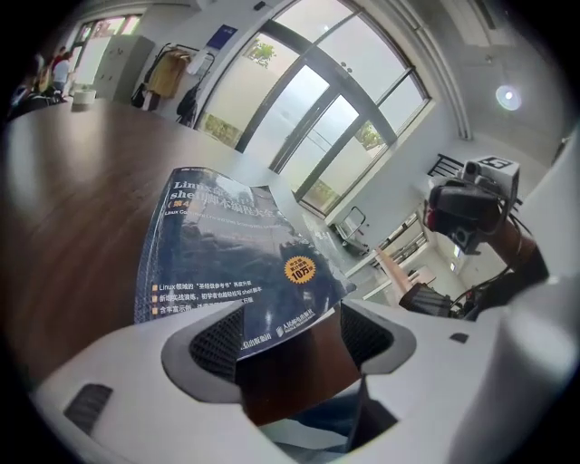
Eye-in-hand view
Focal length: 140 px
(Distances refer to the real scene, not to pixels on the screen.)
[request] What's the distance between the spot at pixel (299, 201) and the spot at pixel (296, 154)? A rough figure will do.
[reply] 1.1m
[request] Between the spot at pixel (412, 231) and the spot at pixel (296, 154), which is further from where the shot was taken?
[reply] the spot at pixel (412, 231)
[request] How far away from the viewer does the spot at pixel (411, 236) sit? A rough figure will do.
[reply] 4.3m
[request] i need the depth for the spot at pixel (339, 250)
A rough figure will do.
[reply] 2.8m
